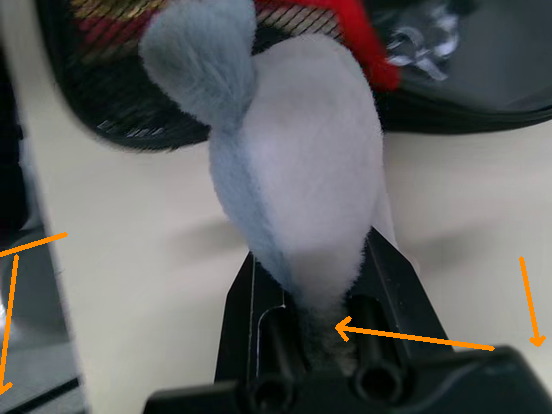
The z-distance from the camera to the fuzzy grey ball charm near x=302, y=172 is 6 centimetres.
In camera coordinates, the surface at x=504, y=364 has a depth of 4 centimetres.
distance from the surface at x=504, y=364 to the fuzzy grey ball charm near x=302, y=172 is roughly 4 centimetres
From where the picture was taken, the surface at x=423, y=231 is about 15 centimetres away.
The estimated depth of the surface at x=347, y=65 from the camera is 7 centimetres.
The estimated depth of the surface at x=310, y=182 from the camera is 6 centimetres.
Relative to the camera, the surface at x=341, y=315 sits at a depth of 7 centimetres.
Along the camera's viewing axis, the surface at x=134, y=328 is 14 centimetres out.
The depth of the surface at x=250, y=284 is 7 centimetres.
